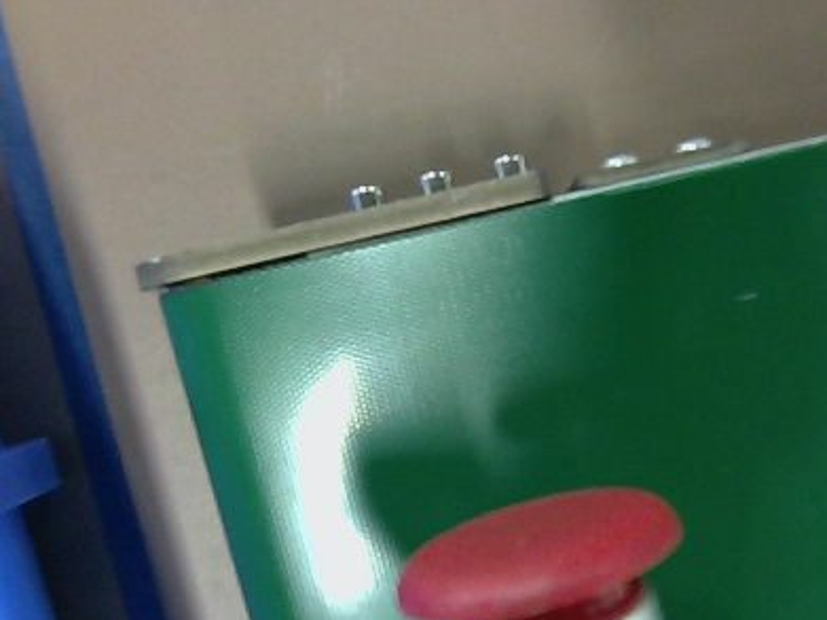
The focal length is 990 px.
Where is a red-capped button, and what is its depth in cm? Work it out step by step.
Position in the image: (548, 553)
Endpoints: (403, 579), (679, 538)
Size in pixels = √((679 − 403)² + (579 − 538)²) = 279 px
Physical size ≈ 4.2 cm
Distance = focal length × physical size ÷ size in pixels = 990 × 4.2 ÷ 279 = 14.9 cm
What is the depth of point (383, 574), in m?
0.20
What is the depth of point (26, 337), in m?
0.25
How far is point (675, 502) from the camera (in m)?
0.19
